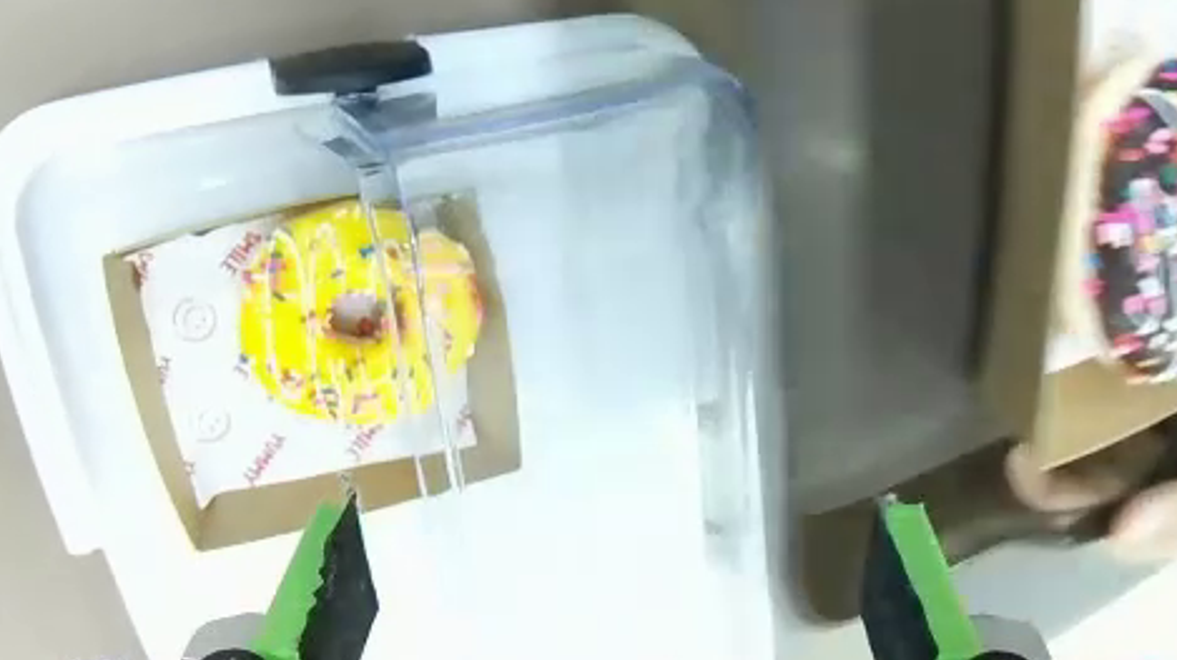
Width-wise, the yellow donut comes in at 92 millimeters.
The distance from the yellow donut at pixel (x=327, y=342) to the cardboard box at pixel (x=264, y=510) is 84 millimeters.
